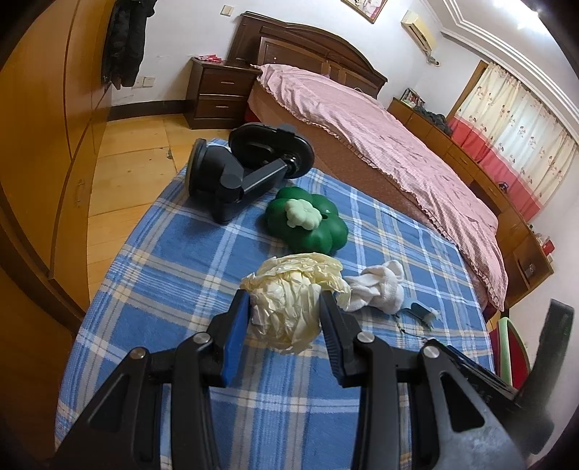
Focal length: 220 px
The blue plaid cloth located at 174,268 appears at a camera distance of 16.7 centimeters.
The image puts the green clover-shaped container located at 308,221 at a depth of 20.3 centimeters.
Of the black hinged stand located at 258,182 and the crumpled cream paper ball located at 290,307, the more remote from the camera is the black hinged stand.
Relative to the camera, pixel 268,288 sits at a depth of 11.7 centimeters.
